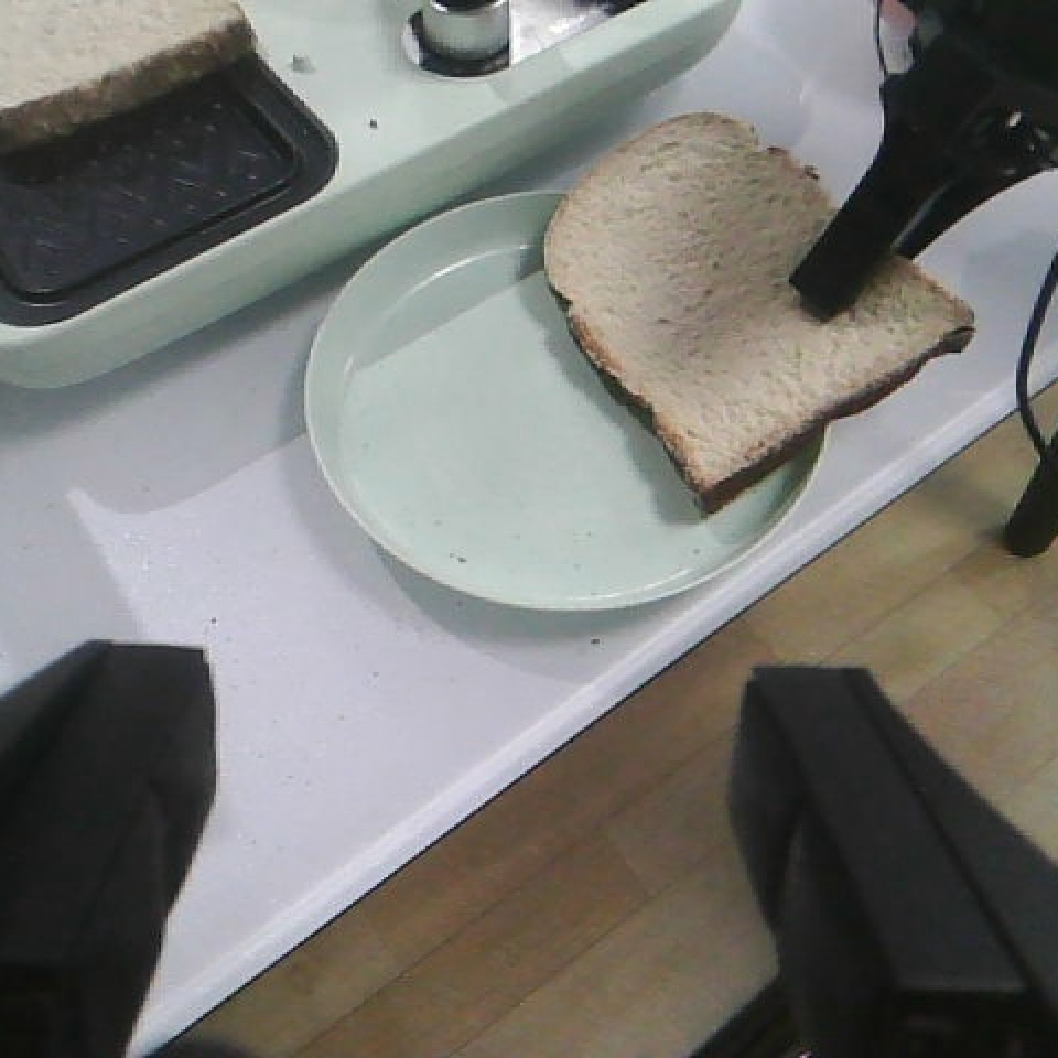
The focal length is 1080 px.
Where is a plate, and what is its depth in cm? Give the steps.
Position in the image: (472, 441)
Edge pixels: (361, 268), (695, 583)
Apparent size = sqrt((695 - 361)^2 + (583 - 268)^2) = 459 px
True size: about 17.2 cm
Depth = focal length * true size / apparent size = 1080 * 17.2 / 459 = 40.5 cm
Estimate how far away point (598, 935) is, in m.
1.033
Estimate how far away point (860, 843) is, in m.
0.083
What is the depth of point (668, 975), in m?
1.015
